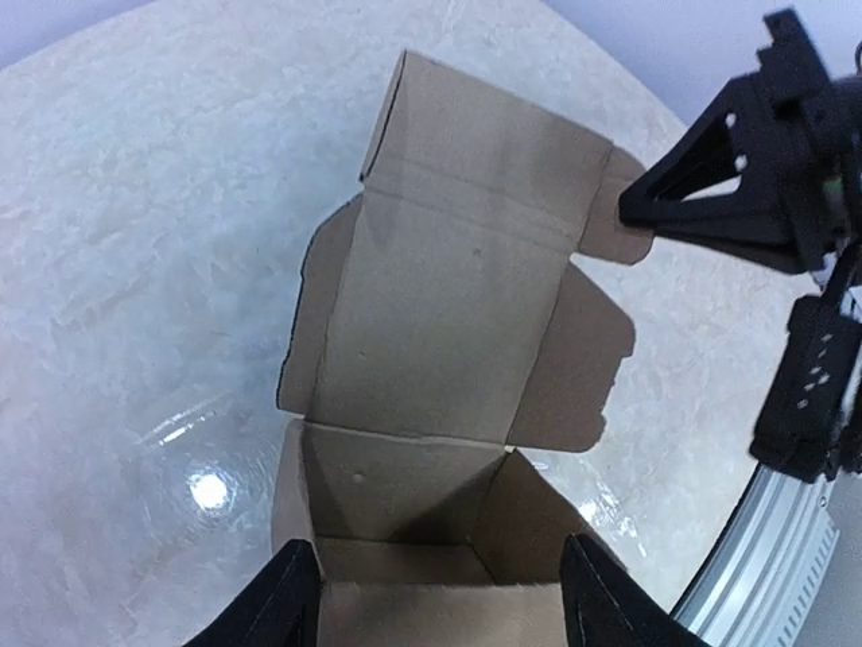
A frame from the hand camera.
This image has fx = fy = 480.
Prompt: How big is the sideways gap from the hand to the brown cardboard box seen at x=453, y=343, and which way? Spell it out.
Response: right by eight millimetres

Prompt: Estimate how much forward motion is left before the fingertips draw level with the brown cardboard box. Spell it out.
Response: one hundred eight millimetres

